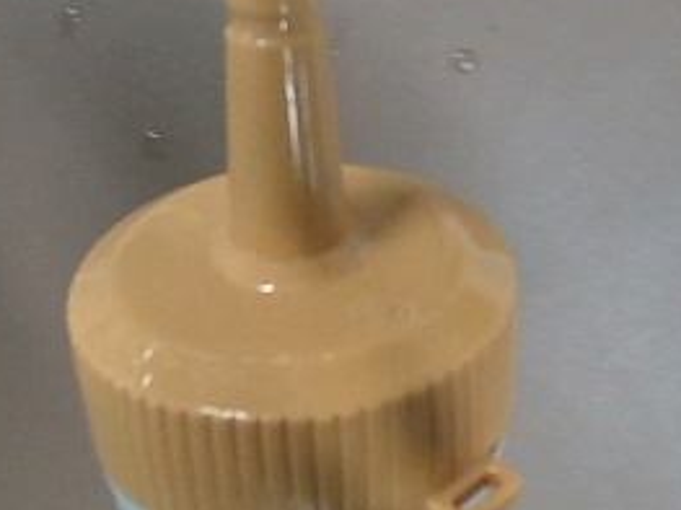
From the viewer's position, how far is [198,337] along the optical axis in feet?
0.34

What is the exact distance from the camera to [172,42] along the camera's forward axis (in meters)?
0.42

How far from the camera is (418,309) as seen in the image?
0.346 ft

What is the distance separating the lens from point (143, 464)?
0.347 feet

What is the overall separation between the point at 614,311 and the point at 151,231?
31.6cm

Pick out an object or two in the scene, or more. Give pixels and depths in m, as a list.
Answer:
- orange cap (293, 358): 0.101 m

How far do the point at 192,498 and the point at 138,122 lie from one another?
1.096 ft

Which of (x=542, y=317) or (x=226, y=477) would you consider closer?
(x=226, y=477)

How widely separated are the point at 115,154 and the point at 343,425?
34.4cm

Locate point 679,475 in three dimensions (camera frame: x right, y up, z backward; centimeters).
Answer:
(13.9, -9.0, -40.6)

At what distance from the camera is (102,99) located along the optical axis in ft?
1.39

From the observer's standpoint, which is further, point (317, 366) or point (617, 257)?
point (617, 257)

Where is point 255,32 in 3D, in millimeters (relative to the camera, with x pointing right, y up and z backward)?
(-8, 22, -98)

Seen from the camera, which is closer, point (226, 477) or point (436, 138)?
point (226, 477)

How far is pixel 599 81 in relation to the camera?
15.65 inches

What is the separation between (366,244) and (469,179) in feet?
0.98

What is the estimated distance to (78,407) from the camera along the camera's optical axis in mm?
435

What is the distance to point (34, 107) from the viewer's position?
1.398 feet
